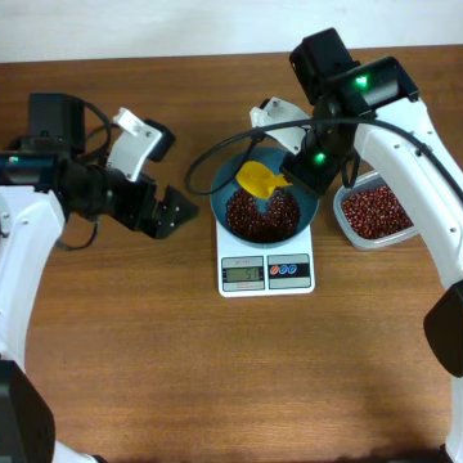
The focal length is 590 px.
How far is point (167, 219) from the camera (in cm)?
71.0
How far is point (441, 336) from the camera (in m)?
0.535
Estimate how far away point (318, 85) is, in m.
0.647
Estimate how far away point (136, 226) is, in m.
0.705
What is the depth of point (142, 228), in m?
0.713
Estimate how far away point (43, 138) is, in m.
0.622
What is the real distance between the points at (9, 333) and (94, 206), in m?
0.245
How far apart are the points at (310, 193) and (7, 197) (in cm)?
35.2
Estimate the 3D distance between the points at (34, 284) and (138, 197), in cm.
21.2
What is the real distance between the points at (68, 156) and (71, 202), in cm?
4.7
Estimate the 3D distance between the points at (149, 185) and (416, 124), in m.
0.315
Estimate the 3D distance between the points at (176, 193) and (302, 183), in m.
0.153
